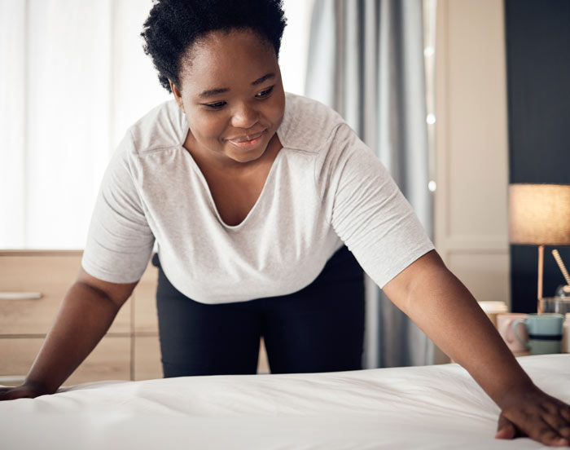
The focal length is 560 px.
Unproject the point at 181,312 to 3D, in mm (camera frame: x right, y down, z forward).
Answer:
(-222, 188, 1196)

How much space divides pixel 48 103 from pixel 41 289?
1.10m

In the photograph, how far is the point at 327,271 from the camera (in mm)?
1215

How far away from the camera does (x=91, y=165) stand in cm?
281

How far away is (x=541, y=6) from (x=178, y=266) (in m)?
2.25

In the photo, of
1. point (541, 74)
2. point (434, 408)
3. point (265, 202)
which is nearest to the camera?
point (434, 408)

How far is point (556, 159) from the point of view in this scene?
240 cm

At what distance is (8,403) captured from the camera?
750mm

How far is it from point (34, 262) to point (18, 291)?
0.12 m

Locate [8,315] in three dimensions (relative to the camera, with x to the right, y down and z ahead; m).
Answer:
(-1.05, 0.34, 2.12)

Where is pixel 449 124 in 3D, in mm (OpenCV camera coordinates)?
(857, -523, 2891)

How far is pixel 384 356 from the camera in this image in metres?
2.77

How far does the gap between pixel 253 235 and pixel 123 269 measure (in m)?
0.26

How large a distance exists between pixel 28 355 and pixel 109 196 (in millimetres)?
1381

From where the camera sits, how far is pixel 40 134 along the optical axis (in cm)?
278

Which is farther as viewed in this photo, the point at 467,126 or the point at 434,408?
the point at 467,126

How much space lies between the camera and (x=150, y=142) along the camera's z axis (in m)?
1.05

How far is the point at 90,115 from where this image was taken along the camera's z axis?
283cm

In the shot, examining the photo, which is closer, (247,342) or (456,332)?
(456,332)

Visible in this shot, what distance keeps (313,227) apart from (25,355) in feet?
5.18

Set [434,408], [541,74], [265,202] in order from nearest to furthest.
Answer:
[434,408] → [265,202] → [541,74]

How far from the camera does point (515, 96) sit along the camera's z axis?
8.87 ft

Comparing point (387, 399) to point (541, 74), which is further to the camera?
point (541, 74)
